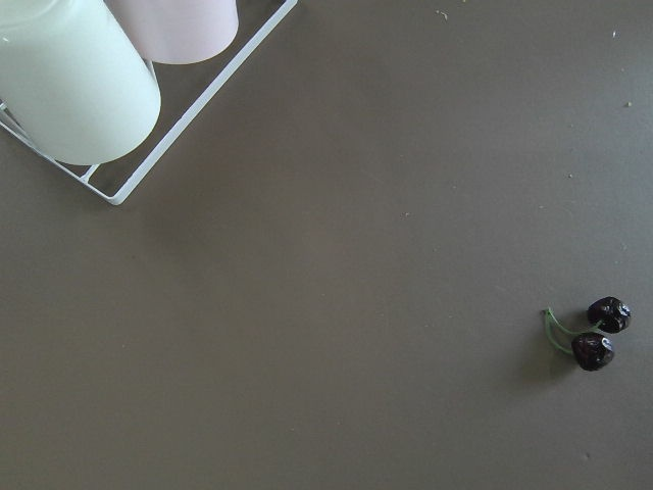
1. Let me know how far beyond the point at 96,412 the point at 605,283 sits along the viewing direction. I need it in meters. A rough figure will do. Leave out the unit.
0.07
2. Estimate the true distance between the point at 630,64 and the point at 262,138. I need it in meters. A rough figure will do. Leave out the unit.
0.34
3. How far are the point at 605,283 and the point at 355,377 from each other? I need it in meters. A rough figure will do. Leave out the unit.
0.22
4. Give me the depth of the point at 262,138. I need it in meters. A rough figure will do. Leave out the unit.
0.37
